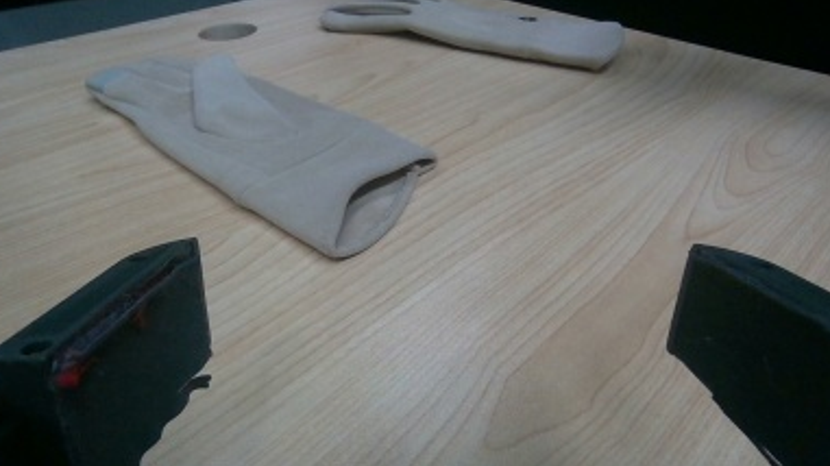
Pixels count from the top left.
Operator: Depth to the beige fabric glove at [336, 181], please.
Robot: about 229 mm
